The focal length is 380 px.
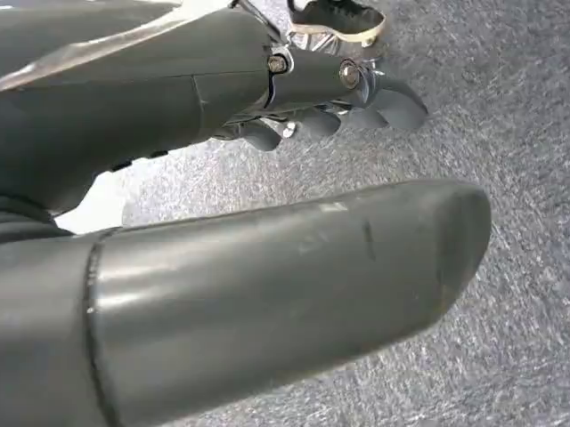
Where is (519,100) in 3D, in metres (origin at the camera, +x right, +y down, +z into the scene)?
(0.412, -0.200, 0.634)

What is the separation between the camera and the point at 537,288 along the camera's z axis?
512mm

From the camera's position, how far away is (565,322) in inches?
18.68

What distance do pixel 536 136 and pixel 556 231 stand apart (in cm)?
16.9

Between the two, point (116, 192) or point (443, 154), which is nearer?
point (443, 154)

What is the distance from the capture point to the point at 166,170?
65.15 inches

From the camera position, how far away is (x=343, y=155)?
90.6 cm

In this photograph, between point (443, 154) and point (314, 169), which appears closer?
point (443, 154)

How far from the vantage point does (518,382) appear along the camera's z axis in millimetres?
487

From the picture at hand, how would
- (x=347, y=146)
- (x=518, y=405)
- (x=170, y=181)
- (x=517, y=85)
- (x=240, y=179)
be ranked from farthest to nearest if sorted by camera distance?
(x=170, y=181), (x=240, y=179), (x=347, y=146), (x=517, y=85), (x=518, y=405)

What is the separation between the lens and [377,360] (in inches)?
25.65

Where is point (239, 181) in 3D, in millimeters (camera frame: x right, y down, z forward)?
(-140, -101, 1208)

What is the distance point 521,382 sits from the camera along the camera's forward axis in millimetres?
486

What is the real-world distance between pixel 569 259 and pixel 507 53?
0.412 m

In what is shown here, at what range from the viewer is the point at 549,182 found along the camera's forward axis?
1.808 feet

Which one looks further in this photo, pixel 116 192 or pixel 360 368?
pixel 116 192

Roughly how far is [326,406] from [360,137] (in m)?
0.578

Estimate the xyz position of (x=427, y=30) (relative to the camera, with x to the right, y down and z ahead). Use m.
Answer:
(0.329, -0.424, 0.855)

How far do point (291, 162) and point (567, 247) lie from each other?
68.6 centimetres

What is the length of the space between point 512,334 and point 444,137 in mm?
380

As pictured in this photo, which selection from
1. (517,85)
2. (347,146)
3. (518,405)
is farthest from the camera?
(347,146)

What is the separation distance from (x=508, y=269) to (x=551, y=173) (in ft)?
0.542

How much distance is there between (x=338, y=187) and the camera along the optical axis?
2.879 feet
